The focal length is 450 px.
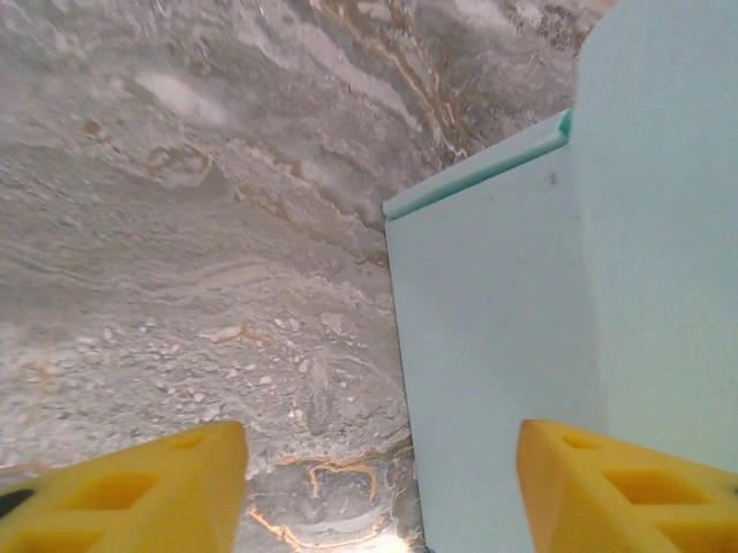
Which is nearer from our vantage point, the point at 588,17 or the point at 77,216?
the point at 77,216

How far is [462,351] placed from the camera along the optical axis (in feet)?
0.51

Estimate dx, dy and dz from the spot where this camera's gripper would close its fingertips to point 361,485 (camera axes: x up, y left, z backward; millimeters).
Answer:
(-51, 7, -93)

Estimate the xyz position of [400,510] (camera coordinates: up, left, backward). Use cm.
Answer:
(-9.9, -1.1, -19.1)

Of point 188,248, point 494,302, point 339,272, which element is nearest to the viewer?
point 494,302

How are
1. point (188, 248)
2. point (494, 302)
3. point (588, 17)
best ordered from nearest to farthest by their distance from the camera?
point (494, 302)
point (188, 248)
point (588, 17)

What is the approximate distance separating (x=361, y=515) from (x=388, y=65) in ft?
0.65

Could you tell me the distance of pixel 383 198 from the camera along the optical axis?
0.20 metres

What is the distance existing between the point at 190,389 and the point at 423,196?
0.363 ft

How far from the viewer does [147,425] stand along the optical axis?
0.517ft

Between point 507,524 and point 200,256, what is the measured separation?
14.1 cm

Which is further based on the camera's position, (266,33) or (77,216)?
(266,33)

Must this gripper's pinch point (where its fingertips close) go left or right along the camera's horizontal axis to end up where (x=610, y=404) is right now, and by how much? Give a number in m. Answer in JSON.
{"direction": "right", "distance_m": 0.055}

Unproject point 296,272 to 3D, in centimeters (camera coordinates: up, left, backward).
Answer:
(0.2, 3.1, -18.3)

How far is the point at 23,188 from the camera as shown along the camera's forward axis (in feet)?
0.49

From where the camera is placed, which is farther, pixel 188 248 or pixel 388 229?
pixel 388 229

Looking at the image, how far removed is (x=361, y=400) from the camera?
0.19 metres

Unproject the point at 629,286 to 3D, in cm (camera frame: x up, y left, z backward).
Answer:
(-0.2, -5.8, -10.3)

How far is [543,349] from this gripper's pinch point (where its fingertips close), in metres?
0.06

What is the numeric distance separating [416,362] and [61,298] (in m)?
0.13

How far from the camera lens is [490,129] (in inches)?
8.92

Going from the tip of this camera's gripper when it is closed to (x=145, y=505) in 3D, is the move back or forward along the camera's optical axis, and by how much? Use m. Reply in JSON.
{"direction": "back", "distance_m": 0.032}

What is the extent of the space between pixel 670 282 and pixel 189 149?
0.527 ft

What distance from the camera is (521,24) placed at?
240mm

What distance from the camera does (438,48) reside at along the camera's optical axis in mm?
218

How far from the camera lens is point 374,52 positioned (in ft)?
0.67

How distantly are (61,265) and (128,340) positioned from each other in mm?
33
